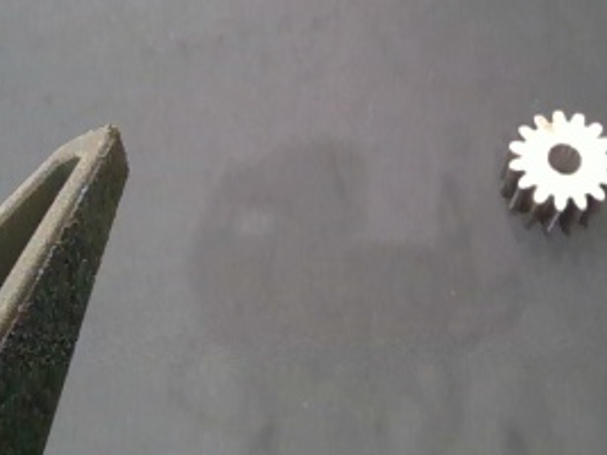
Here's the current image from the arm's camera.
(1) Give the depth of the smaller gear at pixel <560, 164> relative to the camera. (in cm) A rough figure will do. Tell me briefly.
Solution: About 34 cm from the camera.
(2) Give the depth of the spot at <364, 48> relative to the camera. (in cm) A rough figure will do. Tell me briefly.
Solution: About 40 cm from the camera.
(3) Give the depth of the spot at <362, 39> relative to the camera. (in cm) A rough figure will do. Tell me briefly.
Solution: About 40 cm from the camera.
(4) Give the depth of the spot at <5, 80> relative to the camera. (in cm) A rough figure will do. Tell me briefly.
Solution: About 41 cm from the camera.
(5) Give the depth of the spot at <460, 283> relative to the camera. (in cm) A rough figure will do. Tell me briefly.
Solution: About 35 cm from the camera.
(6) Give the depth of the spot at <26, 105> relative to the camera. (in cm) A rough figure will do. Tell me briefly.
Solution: About 40 cm from the camera.
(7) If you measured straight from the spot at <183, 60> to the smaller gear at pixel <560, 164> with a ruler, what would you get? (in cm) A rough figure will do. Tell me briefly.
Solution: Around 21 cm.
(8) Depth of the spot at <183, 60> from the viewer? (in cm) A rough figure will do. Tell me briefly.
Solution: Looks like 40 cm.
